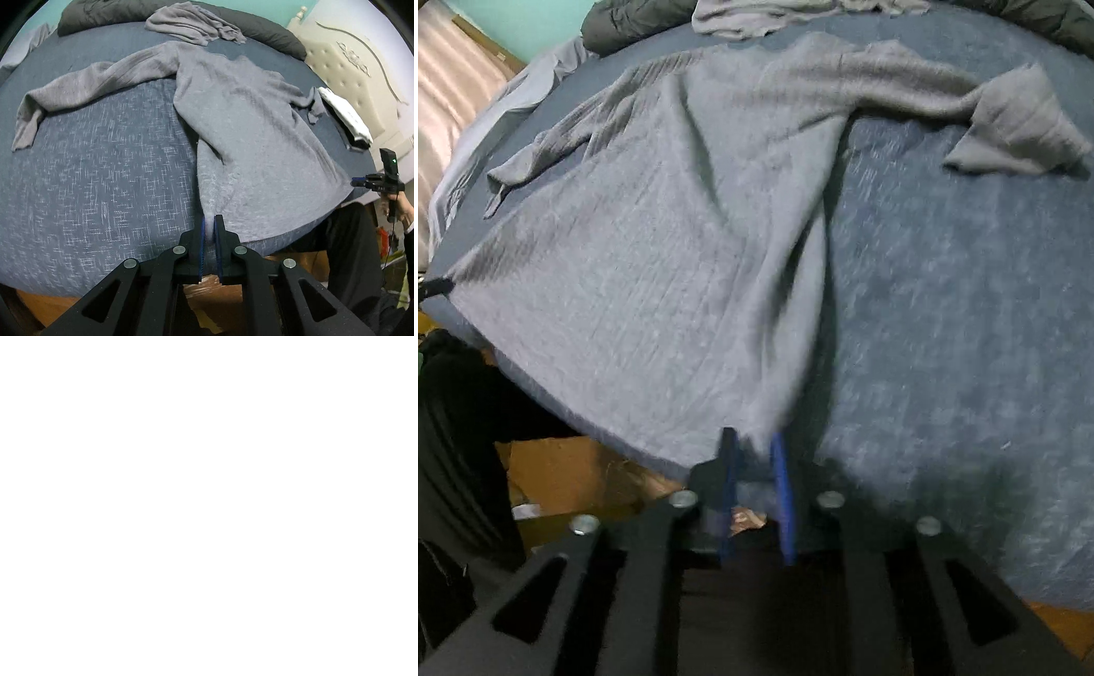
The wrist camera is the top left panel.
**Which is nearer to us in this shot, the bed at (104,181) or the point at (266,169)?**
bed at (104,181)

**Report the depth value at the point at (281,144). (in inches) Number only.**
12.4

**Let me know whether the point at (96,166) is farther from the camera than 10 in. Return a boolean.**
False

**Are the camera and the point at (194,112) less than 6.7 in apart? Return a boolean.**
False

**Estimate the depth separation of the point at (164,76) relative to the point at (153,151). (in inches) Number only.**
3.1

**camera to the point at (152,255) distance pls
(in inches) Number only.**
6.6

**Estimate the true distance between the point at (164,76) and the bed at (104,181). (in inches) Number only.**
10.8

